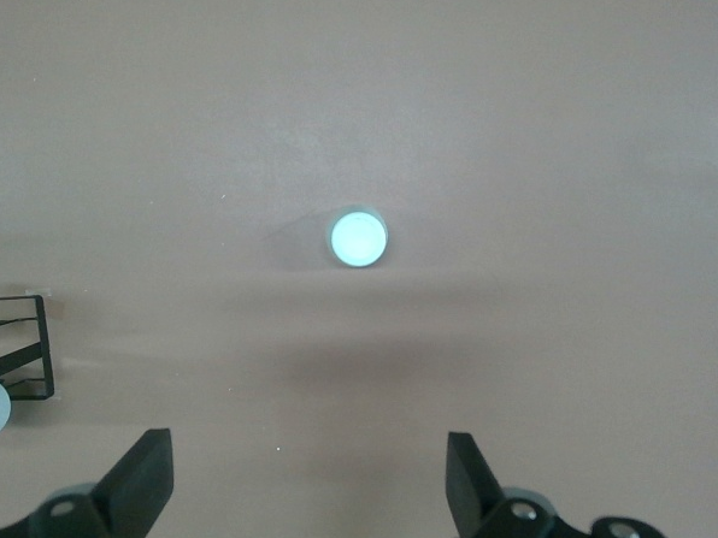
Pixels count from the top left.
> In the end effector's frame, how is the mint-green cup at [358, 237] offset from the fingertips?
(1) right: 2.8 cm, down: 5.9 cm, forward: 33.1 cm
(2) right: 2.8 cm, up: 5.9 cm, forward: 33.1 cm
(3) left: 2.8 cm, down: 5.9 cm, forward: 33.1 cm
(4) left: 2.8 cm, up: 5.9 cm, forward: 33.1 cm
(2)
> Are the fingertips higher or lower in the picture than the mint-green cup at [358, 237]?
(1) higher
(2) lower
(2)
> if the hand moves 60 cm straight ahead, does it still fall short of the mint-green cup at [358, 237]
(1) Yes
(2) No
(2)
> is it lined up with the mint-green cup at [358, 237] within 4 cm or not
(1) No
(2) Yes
(1)
